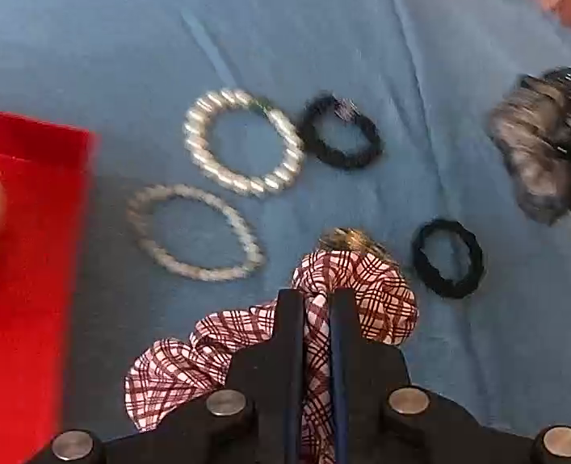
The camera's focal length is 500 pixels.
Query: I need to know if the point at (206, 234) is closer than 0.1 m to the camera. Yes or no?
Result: no
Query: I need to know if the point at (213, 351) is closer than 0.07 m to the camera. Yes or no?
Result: no
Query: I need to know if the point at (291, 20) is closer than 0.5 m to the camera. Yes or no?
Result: yes
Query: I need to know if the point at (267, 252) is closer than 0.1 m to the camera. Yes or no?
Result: no
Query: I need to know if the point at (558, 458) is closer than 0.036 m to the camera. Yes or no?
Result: no
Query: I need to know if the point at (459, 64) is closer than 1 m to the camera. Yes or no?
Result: yes
